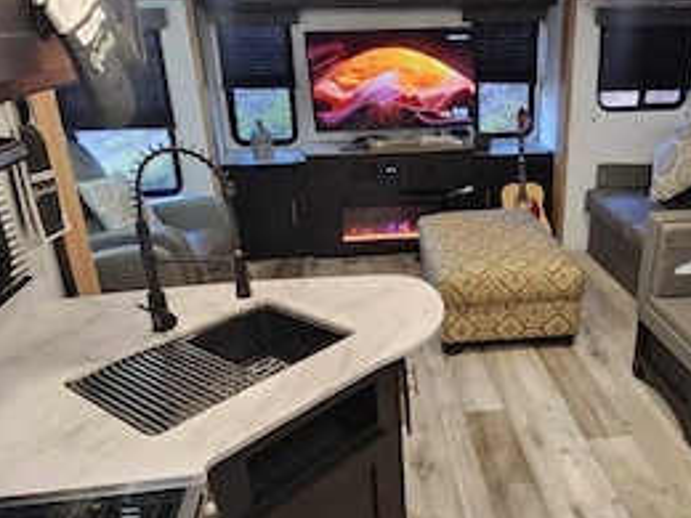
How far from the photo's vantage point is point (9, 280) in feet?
6.33

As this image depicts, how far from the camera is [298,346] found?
5.99ft

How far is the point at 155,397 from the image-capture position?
151 cm

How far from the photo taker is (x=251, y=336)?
6.18 ft

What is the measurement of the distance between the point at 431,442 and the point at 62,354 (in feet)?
5.34

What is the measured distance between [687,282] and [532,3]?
9.48 ft

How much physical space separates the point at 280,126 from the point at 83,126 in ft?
4.50

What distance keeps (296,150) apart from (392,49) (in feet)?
3.43

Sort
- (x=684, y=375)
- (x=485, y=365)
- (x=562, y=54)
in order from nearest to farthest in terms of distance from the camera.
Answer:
(x=684, y=375), (x=485, y=365), (x=562, y=54)

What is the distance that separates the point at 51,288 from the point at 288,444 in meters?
1.02

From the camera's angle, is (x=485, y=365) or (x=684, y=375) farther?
(x=485, y=365)

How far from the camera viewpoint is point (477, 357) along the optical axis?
353 cm

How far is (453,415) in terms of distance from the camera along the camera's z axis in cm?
303

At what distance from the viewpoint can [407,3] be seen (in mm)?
4949

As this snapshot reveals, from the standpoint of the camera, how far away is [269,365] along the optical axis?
5.55ft

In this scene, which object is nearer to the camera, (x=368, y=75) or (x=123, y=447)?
(x=123, y=447)

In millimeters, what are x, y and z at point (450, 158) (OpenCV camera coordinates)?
(827, -739, 4938)

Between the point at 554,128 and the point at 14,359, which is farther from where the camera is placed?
the point at 554,128

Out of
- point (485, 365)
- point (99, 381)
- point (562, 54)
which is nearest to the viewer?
point (99, 381)

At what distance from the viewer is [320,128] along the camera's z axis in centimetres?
533

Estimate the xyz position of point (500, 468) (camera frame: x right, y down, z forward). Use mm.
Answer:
(658, 871, 2634)

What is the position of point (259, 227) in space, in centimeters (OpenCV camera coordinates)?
(-57, -22, 516)

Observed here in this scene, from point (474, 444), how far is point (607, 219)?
2.28 m
